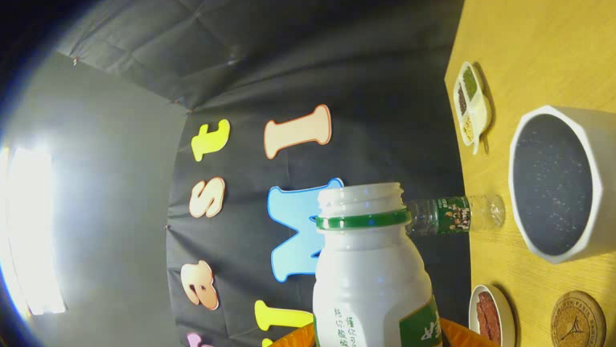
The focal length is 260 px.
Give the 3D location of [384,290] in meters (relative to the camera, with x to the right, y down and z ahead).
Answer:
(0.025, 0.046, 0.080)

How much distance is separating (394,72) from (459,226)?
2.506 feet

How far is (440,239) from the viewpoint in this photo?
0.647m

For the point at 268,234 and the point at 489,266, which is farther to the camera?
the point at 268,234

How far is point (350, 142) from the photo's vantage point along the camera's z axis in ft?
2.853

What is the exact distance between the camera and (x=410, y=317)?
0.075m

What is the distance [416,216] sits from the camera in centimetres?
33.3

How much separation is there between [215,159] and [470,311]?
1.104m

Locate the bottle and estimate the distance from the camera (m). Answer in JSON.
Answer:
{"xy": [375, 302], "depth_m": 0.078}

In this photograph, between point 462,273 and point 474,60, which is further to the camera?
point 462,273

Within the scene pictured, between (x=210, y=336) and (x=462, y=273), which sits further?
(x=210, y=336)

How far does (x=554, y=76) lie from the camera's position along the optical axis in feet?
0.526

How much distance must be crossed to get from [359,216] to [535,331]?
269 millimetres

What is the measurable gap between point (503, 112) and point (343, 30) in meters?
0.685

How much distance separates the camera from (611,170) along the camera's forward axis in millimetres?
40

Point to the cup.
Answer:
(592, 185)

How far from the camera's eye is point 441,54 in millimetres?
753

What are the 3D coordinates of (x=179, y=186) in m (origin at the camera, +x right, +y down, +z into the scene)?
(-0.640, 0.041, 1.193)

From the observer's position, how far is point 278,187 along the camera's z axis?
942 millimetres
